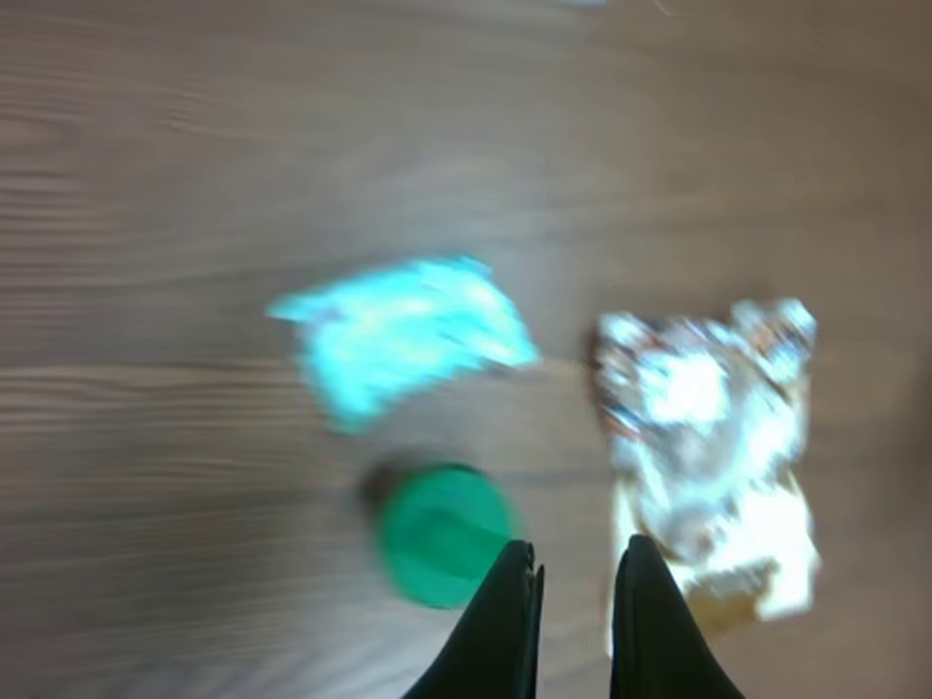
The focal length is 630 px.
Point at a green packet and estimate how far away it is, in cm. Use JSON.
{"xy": [412, 323], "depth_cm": 34.2}
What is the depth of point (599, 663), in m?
0.406
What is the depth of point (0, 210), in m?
0.311
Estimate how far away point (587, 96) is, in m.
0.409
